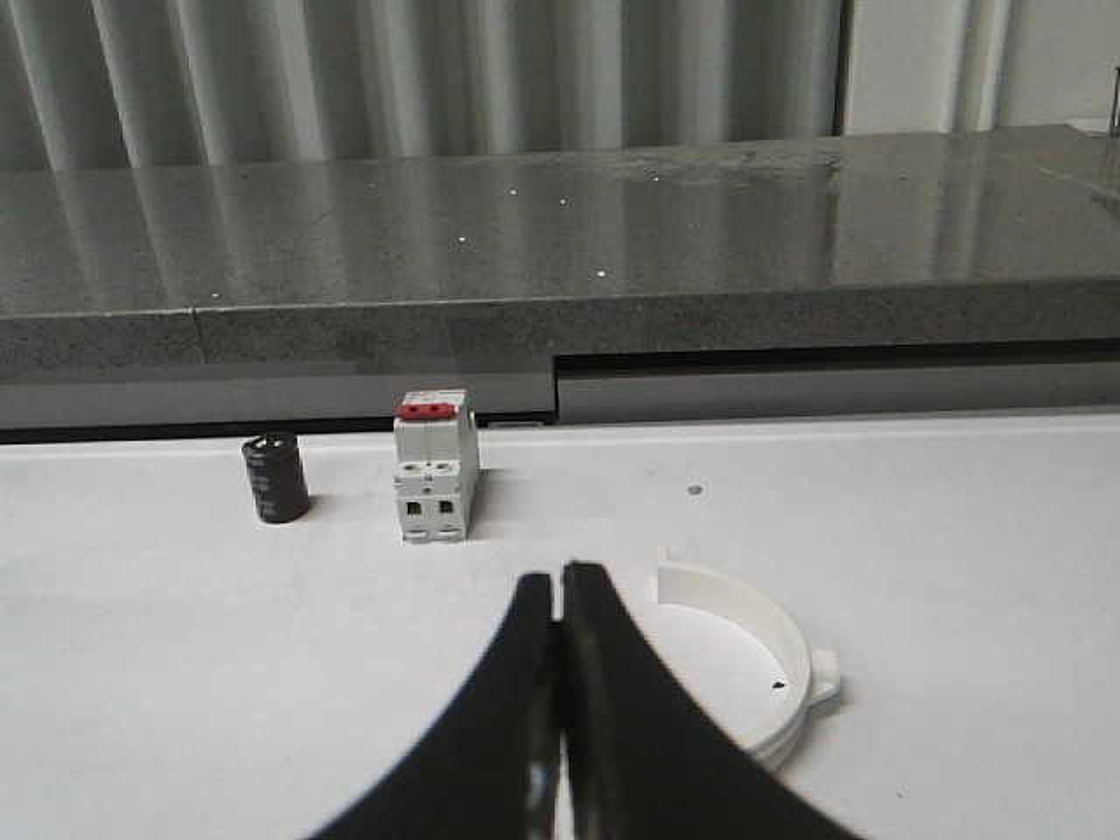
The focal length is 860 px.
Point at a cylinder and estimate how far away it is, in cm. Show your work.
Pixel: (273, 464)
Edges: (266, 433), (285, 522)
Apparent size = sqrt((285 - 266)^2 + (522 - 433)^2) = 91 px
Actual size ≈ 5.3 cm
Distance = focal length * actual size / apparent size = 860 * 5.3 / 91 = 50.1 cm
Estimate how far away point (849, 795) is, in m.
0.315
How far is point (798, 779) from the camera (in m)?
0.323
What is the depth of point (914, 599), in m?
0.411
